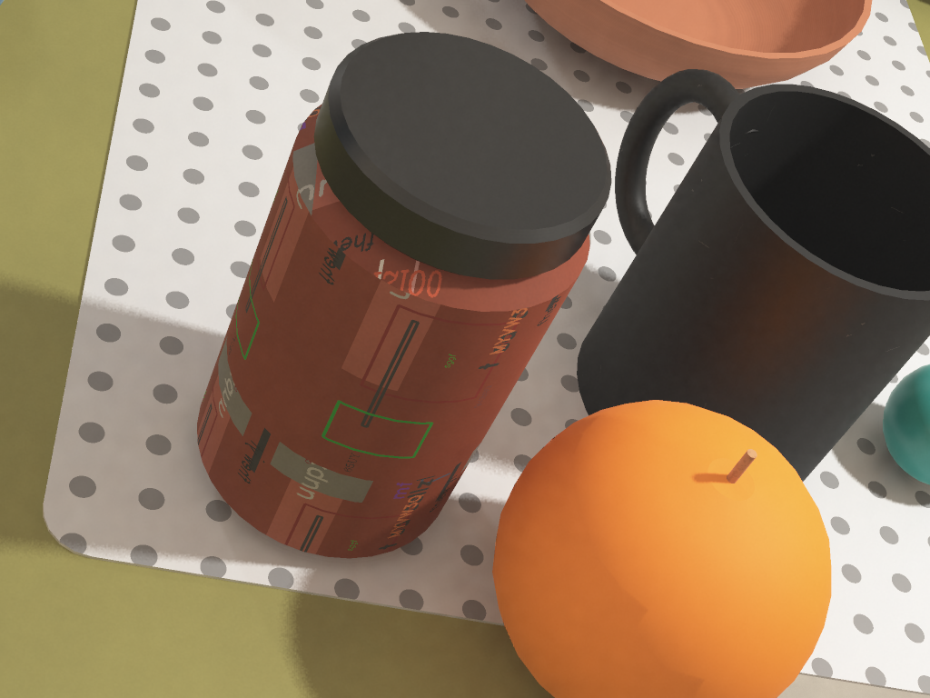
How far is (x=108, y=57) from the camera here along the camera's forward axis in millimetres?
486

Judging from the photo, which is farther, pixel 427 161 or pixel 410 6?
pixel 410 6

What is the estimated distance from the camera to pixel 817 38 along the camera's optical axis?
0.596 metres

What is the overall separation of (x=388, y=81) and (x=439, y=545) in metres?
0.137

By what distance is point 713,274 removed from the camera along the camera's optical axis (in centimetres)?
40.1

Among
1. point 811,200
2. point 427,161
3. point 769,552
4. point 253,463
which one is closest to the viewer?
point 427,161

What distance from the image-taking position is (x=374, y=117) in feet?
1.032

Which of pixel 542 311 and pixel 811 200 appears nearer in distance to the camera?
pixel 542 311

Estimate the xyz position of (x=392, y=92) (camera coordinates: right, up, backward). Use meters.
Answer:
(-0.015, 0.054, -0.322)

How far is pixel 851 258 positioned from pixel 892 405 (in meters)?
0.050

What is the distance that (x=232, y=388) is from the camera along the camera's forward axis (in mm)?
366

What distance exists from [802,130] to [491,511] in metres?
0.143

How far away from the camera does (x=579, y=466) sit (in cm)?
35.4

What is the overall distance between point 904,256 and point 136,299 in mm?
222

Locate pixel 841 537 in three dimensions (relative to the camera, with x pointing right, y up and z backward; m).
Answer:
(0.114, -0.057, -0.460)

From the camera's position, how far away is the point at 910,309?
1.270ft

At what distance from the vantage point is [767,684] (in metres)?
0.350
